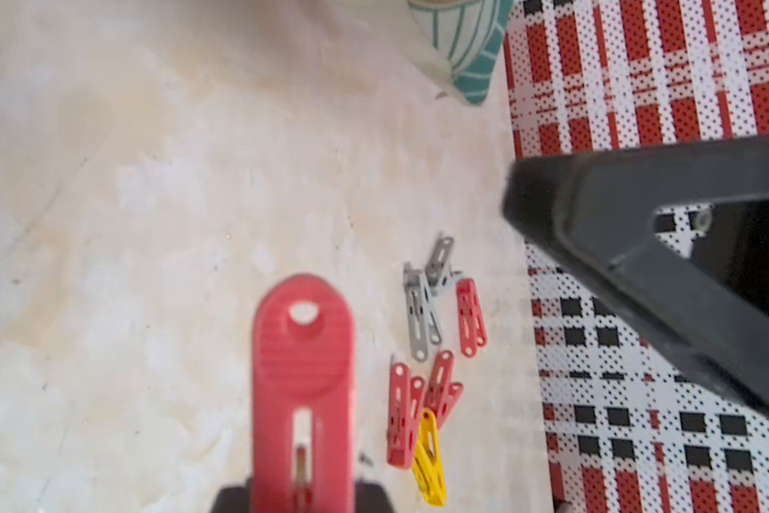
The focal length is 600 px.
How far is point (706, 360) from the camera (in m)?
0.115
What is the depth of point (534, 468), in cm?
58.9
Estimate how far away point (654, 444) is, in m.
0.623
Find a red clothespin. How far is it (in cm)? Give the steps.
Position in the image: (301, 326)
Edges: (251, 496), (353, 497)
Span in pixels = √((353 - 251)² + (497 - 496)²) = 102 px
True span ≈ 1.2 cm
Distance = focal length × true span / span in pixels = 600 × 1.2 / 102 = 7.1 cm
